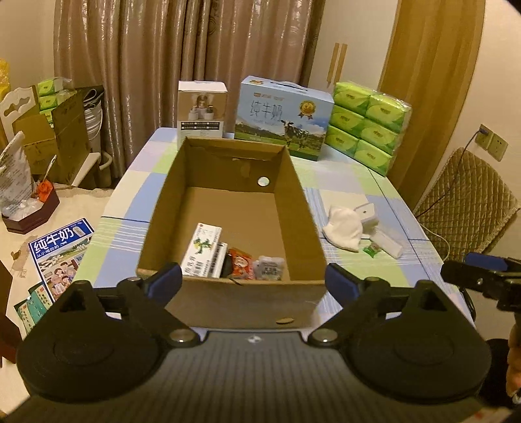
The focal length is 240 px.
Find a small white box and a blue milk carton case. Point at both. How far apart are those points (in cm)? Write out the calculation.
Small white box: pixel (196, 263), depth ~ 32.5 cm
Blue milk carton case: pixel (285, 113), depth ~ 66.3 cm
Offset in the image plane ~ 38.7 cm
Depth offset = 66.3 - 32.5 = 33.8 cm
Straight-line distance = sqrt(offset in the image plane**2 + depth offset**2) = sqrt(38.7**2 + 33.8**2) = 51.4 cm
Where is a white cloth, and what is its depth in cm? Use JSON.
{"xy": [342, 231], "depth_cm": 47.8}
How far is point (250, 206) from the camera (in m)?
0.529
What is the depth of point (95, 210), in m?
0.788
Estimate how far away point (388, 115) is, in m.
0.633
